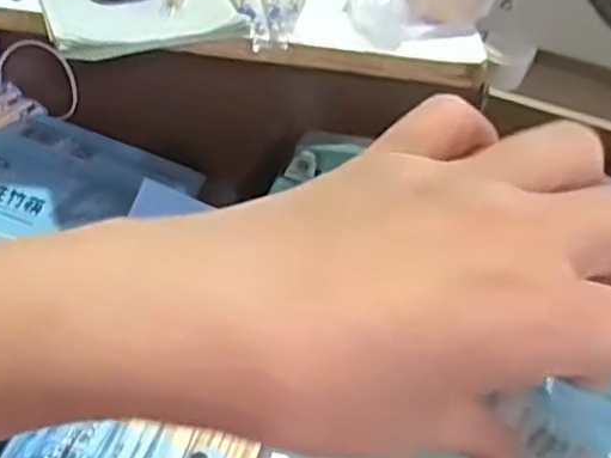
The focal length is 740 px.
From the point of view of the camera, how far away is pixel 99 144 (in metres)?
0.722

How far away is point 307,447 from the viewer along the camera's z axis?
0.170 m

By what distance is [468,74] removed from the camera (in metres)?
0.594

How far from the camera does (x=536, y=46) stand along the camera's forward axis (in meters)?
0.684

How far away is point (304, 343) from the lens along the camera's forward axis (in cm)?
16.4

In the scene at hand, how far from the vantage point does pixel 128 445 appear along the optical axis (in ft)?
1.537

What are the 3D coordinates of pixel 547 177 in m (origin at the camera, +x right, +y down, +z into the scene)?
(0.058, -0.013, 0.201)

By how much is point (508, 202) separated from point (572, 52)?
0.535 metres

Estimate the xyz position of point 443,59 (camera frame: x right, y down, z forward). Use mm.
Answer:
(98, -128, 591)

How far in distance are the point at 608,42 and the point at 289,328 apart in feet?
1.911

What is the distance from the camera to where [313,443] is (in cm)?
16.9

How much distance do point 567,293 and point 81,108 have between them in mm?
650

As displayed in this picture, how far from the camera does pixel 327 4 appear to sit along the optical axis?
0.619 meters

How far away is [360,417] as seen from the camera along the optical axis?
171 mm

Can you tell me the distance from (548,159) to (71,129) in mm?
624

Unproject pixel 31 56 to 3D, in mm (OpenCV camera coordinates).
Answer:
(-282, -180, 725)

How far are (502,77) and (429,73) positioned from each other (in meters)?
0.123

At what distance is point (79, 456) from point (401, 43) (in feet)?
1.251

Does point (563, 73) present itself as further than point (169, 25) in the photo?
Yes
